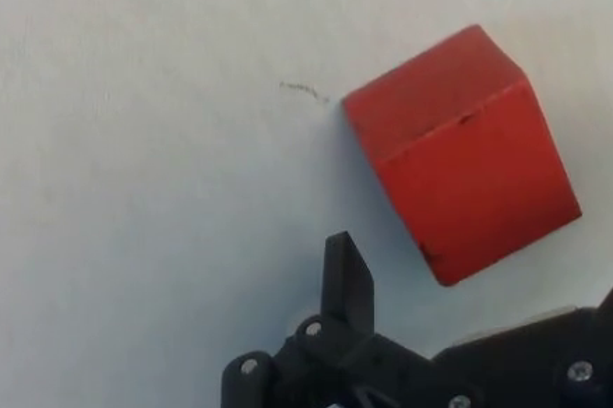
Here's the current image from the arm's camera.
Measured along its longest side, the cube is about 2.6 in.
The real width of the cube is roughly 1.9 in.
